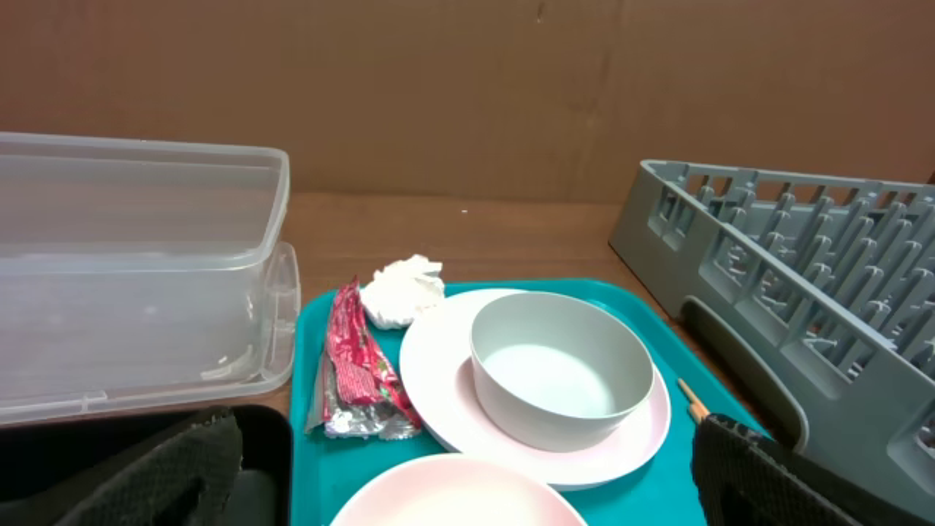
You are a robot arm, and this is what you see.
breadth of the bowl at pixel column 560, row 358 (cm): 11
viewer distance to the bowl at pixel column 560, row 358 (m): 0.36
